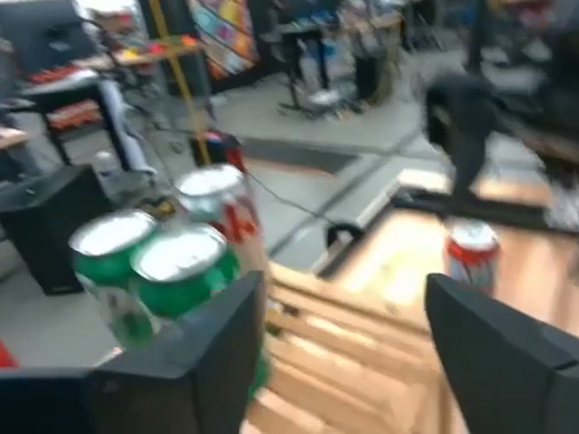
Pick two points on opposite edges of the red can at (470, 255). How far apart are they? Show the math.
True size ≈ 6.2 cm
Edges: (445, 253), (497, 259)
Size in the image = √((497 − 445)² + (259 − 253)²) = 52 px
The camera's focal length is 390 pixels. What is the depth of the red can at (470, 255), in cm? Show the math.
Depth = focal length × true size ÷ size in the image = 390 × 6.2 ÷ 52 = 46.5 cm
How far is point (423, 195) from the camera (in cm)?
81.6
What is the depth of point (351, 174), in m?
3.001
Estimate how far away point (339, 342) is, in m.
0.315
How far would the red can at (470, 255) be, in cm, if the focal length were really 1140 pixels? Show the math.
Depth = focal length × true size ÷ size in the image = 1140 × 6.2 ÷ 52 = 135.9 cm
